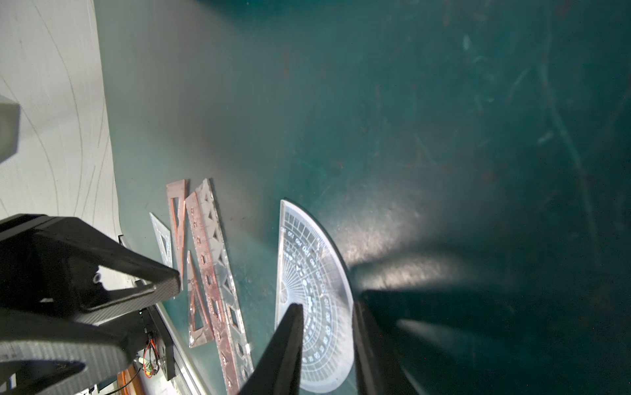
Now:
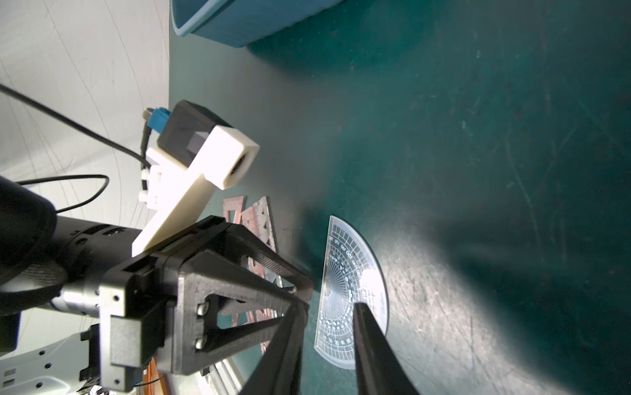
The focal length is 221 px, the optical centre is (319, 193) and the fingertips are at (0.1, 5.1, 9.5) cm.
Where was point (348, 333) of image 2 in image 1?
[310, 349]
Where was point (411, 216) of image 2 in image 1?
[385, 197]
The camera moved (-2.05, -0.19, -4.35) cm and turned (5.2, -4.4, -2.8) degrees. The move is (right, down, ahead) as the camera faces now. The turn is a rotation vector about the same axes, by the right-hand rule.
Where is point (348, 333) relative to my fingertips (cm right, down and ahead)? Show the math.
Same point in image 1: (310, 349)
Lens distortion: small
With the camera's turn undone = (310, 349) rotated by (-5.2, 4.4, 2.8) degrees = (318, 381)
Disparity in y = 381 − 333 = 48 px
Pixels from centre = 381 − 193 = 188 px
Depth = (focal length × move down − pixels from centre × move ahead) / disparity = (221 × (-0.19) − 188 × (-4.35)) / 48 = (-41.99 − (-817.8)) / 48 = 775.81 / 48 = 16.2 cm
Right of the camera ≈ 2.1 cm
Down from the camera ≈ 9.5 cm
Offset = (right, down, depth) − fingertips = (2.1, 9.5, 16.2) − (0.1, 5.1, 9.5) = (2.0, 4.4, 6.7) cm
Between the fingers? no
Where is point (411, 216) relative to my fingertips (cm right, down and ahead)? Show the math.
Same point in image 1: (385, 197)
Lens distortion: small
With the camera's turn undone = (385, 197) rotated by (-5.2, 4.4, 2.8) degrees = (404, 221)
Disparity in x = 404 − 411 = -7 px, too small to triangulate
Depth by eye ≈ 12.6 cm
Right of the camera = (x − centre x) × depth / focal length = (411 − 319) × 12.6 / 221 = 5.2 cm
Down from the camera = (y − centre y) × depth / focal length = (216 − 193) × 12.6 / 221 = 1.3 cm
Offset = (right, down, depth) − fingertips = (5.2, 1.3, 12.6) − (0.1, 5.1, 9.5) = (5.1, -3.8, 3.1) cm
Between the fingers? no
